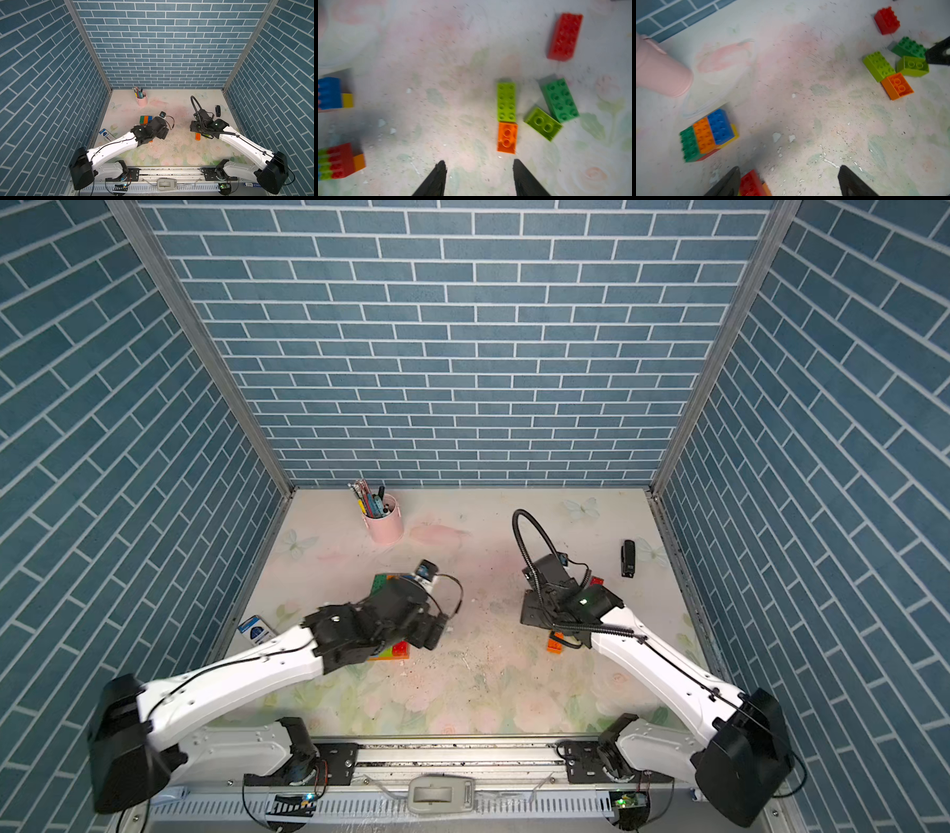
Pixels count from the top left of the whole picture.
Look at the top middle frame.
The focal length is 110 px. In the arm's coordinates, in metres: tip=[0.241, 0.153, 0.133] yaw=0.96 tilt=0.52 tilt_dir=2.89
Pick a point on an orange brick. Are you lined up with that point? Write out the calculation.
Orange brick: at (507, 138)
Where the gripper would land: (489, 130)
Offset right in the image ~ 0.033 m
Offset up in the image ~ -0.006 m
Image right, in the arm's axes = (cos(yaw), sin(yaw)) = (cos(0.96), sin(0.96)) = (0.574, 0.819)
Image up, in the arm's axes = (-sin(yaw), cos(yaw)) = (-0.819, 0.574)
Move = offset right * image right + offset up * image up = 0.033 * (0.574, 0.819) + (-0.006) * (-0.819, 0.574) = (0.024, 0.024) m
New position = tip + move = (0.241, 0.153) + (0.024, 0.024) = (0.265, 0.177) m
Length of the move = sqrt(0.024**2 + 0.024**2) = 0.034 m
Lined up (within 0.02 m)? 0.034 >= 0.02, so no
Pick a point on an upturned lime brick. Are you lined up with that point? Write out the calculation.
Upturned lime brick: at (543, 123)
Where the gripper would land: (489, 130)
Offset right in the image ~ 0.089 m
Offset up in the image ~ 0.020 m
Image right, in the arm's axes = (cos(yaw), sin(yaw)) = (cos(0.96), sin(0.96)) = (0.574, 0.819)
Image up, in the arm's axes = (-sin(yaw), cos(yaw)) = (-0.819, 0.574)
Move = offset right * image right + offset up * image up = 0.089 * (0.574, 0.819) + 0.020 * (-0.819, 0.574) = (0.035, 0.084) m
New position = tip + move = (0.241, 0.153) + (0.035, 0.084) = (0.276, 0.237) m
Length of the move = sqrt(0.035**2 + 0.084**2) = 0.091 m
Lined up (within 0.02 m)? 0.091 >= 0.02, so no
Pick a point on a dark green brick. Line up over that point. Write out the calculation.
Dark green brick: at (560, 100)
Where the gripper would land: (489, 130)
Offset right in the image ~ 0.115 m
Offset up in the image ~ 0.055 m
Image right, in the arm's axes = (cos(yaw), sin(yaw)) = (cos(0.96), sin(0.96)) = (0.574, 0.819)
Image up, in the arm's axes = (-sin(yaw), cos(yaw)) = (-0.819, 0.574)
Move = offset right * image right + offset up * image up = 0.115 * (0.574, 0.819) + 0.055 * (-0.819, 0.574) = (0.021, 0.126) m
New position = tip + move = (0.241, 0.153) + (0.021, 0.126) = (0.262, 0.279) m
Length of the move = sqrt(0.021**2 + 0.126**2) = 0.128 m
Lined up before moving (within 0.02 m)? 0.128 >= 0.02, so no
